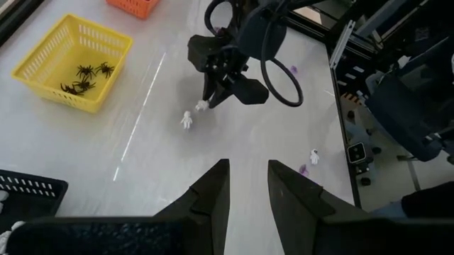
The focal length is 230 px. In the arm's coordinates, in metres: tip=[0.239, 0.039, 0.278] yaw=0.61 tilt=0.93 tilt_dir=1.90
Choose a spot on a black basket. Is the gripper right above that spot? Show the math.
Black basket: at (37, 192)
Spot straight below the gripper: (169, 234)
Offset right in the picture ≈ -0.176 m
Offset up in the picture ≈ 0.039 m
Picture right, in the arm's axes = (cos(yaw), sin(yaw)) = (cos(0.61), sin(0.61)) = (0.820, 0.573)
Picture up, in the arm's axes = (-sin(yaw), cos(yaw)) = (-0.573, 0.820)
Move = offset right * picture right + offset up * picture up = -0.176 * (0.820, 0.573) + 0.039 * (-0.573, 0.820) = (-0.167, -0.069) m
Target = tip + move = (0.239, 0.039) + (-0.167, -0.069) = (0.072, -0.030) m
Length of the move = sqrt((-0.167)^2 + (-0.069)^2) = 0.181 m
Lined up (within 0.02 m)? 0.181 >= 0.02, so no
